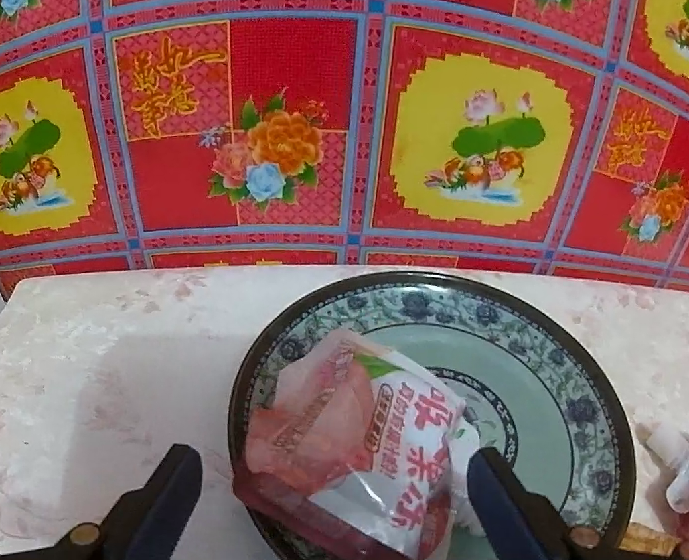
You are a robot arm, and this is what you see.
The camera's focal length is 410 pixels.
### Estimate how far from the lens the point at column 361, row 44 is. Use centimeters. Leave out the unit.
19.0

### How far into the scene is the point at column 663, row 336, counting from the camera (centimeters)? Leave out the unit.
22.6

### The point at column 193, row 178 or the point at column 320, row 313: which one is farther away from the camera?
point at column 193, row 178

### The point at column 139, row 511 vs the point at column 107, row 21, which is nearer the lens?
point at column 139, row 511

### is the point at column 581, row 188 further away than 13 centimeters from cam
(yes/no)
yes

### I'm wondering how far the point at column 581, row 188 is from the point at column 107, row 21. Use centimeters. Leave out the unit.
30.7

